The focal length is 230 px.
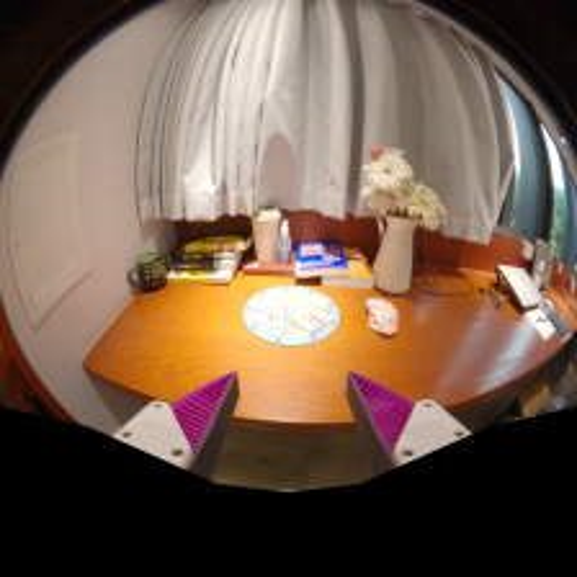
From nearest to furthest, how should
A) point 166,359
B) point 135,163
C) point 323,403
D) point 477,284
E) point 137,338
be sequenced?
point 323,403 < point 166,359 < point 137,338 < point 135,163 < point 477,284

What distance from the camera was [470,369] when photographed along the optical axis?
33.6 centimetres

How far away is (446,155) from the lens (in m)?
0.47

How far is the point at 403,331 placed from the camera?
45.9cm

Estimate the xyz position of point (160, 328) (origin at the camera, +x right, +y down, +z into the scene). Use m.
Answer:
(-0.297, 0.094, 0.458)

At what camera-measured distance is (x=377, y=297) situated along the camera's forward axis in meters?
0.58

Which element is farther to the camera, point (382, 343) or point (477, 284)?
point (477, 284)

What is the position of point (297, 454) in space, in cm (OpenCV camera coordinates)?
(4.2, 81.2, 87.2)

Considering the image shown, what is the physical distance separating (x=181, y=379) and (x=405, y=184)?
23.91 inches

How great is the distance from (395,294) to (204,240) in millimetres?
612

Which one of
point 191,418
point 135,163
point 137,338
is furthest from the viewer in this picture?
point 135,163

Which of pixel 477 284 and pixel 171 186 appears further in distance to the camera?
pixel 477 284

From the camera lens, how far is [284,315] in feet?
1.67

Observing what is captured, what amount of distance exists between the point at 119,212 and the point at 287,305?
0.53m

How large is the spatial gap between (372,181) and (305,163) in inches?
10.72

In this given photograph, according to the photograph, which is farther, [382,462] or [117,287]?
[117,287]

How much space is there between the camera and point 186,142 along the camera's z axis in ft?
1.47

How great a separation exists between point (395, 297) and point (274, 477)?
94.5 centimetres

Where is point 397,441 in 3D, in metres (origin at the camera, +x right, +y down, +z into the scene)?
(0.045, 0.063, 0.067)

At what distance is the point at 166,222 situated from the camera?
70.6 centimetres

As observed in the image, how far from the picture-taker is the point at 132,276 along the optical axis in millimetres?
545

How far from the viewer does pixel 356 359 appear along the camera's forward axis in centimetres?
39.8

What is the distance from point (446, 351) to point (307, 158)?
2.171 feet
